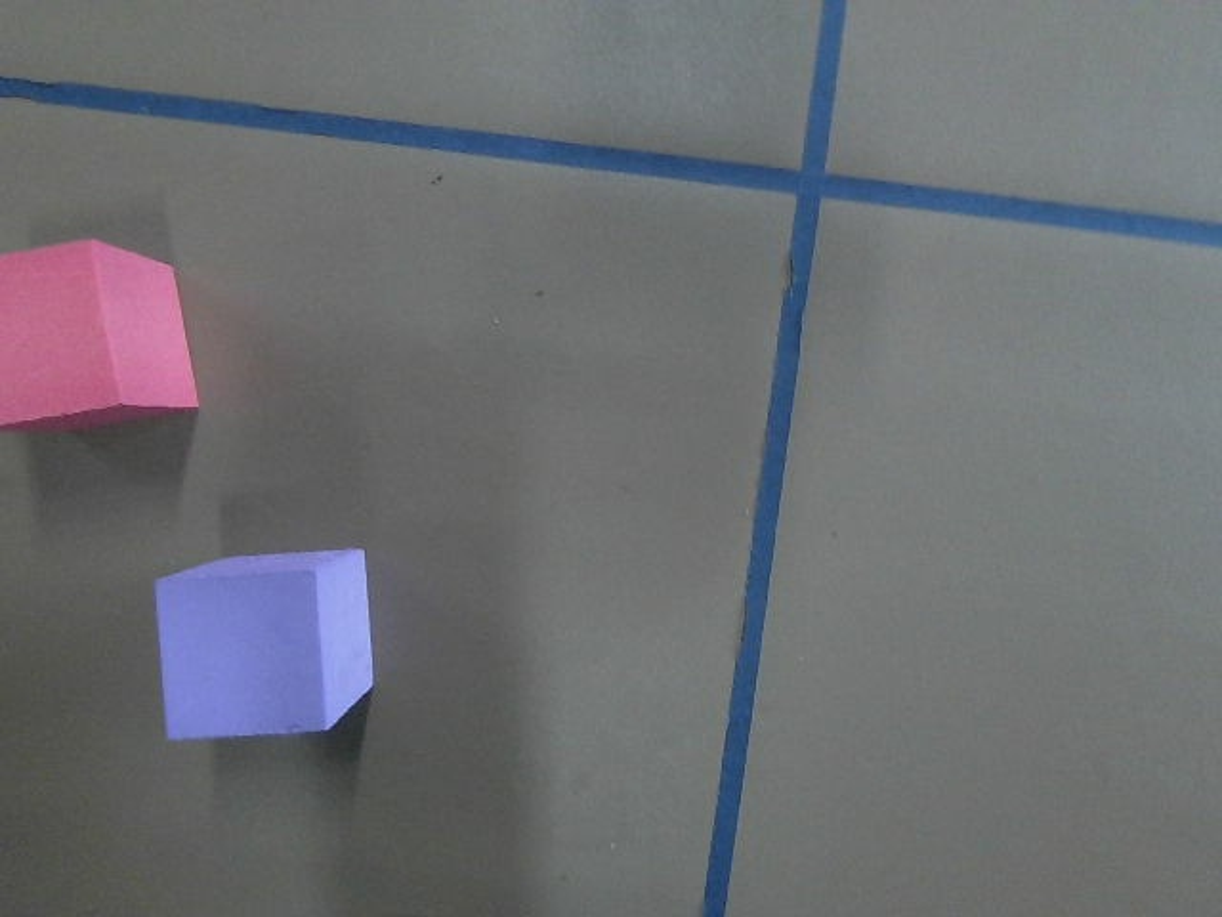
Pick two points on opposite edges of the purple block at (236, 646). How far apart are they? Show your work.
Real size ≈ 7.9 cm
Endpoints: (161, 651), (369, 638)
Size in the image = sqrt((369 - 161)^2 + (651 - 638)^2) = 208 px
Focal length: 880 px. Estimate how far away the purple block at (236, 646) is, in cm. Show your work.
Distance from the camera = focal length * real size / size in the image = 880 * 7.9 / 208 = 33.4 cm
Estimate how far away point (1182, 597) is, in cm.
38.0
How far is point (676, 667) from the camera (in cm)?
38.3
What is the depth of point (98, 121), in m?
0.379
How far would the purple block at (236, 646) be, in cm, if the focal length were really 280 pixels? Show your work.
Distance from the camera = focal length * real size / size in the image = 280 * 7.9 / 208 = 10.6 cm
